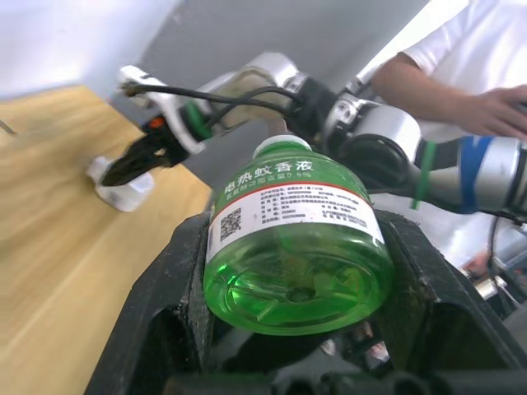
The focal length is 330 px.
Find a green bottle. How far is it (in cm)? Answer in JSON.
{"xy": [299, 263], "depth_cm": 6.4}
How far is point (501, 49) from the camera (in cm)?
68.2
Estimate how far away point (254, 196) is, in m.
0.07
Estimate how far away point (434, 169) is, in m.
0.30
